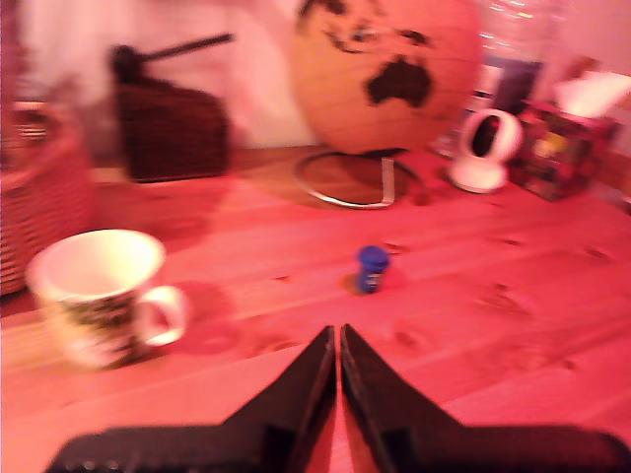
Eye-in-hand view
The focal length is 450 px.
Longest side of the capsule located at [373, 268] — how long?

4.8 centimeters

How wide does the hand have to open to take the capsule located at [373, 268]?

2.4 centimeters

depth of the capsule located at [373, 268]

42.9 centimeters

